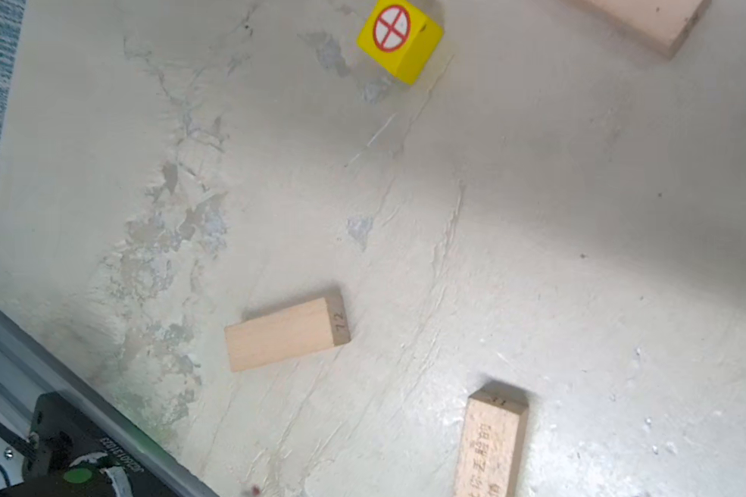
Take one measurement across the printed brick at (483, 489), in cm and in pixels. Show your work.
Actual size ≈ 2.5 cm
Opposite edges: (454, 484), (510, 495)
Size in pixels = √((510 - 454)² + (495 - 484)²) = 57 px
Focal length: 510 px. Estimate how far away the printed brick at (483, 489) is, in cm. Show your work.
Distance from the camera = focal length · actual size / size in pixels = 510 · 2.5 / 57 = 22.4 cm
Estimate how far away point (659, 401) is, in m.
0.206
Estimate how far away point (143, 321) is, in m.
0.346
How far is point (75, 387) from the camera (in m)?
0.380
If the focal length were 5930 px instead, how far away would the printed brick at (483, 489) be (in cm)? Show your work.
Distance from the camera = focal length · actual size / size in pixels = 5930 · 2.5 / 57 = 260.1 cm
